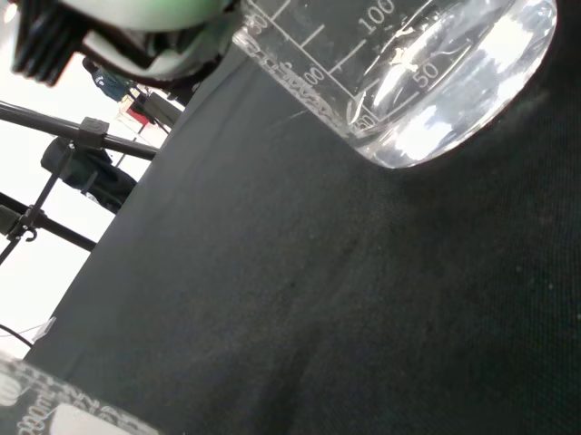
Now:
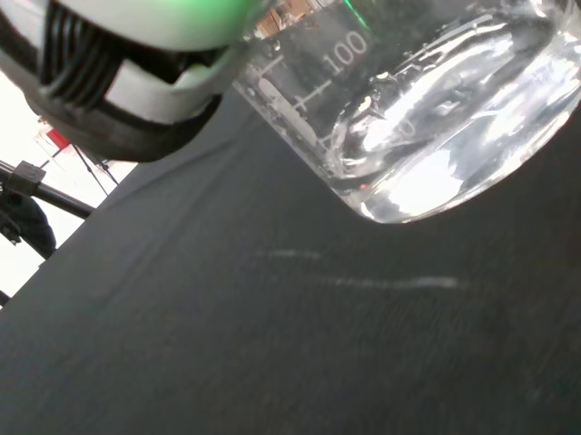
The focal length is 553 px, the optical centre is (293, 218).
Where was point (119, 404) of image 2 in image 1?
[173, 280]
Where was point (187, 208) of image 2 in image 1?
[225, 117]
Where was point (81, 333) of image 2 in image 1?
[148, 243]
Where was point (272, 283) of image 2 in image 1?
[285, 145]
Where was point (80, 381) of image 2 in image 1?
[147, 276]
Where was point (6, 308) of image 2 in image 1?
[98, 247]
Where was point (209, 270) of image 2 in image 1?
[239, 157]
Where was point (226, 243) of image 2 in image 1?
[252, 130]
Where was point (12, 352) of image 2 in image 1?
[101, 276]
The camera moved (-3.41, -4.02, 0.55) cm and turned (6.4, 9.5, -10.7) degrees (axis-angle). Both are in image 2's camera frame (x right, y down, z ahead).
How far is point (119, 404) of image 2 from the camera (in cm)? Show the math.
In image 1: (173, 280)
Lens distortion: small
Corrected for the turn = (173, 280) rotated by (-6.4, -9.5, 10.7) degrees = (53, 314)
Shift in y = 314 - 404 = -90 px
Pixels from centre = 314 - 218 = 96 px
Depth = (focal length * move down - pixels from centre * move ahead) / shift = (553 * (-4.02) - 96 * 0.55) / (-90) = (-2223.06 - 52.8) / (-90) = -2275.86 / (-90) = 25.3 cm
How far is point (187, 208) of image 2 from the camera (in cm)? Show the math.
In image 1: (225, 117)
Lens distortion: small
Corrected for the turn = (225, 117) rotated by (-6.4, -9.5, 10.7) degrees = (146, 158)
Shift in y = 158 - 208 = -50 px
Pixels from centre = 158 - 218 = -60 px
Depth = (focal length * move down - pixels from centre * move ahead) / shift = (553 * (-4.02) - (-60) * 0.55) / (-50) = (-2223.06 - (-33)) / (-50) = -2190.06 / (-50) = 43.8 cm
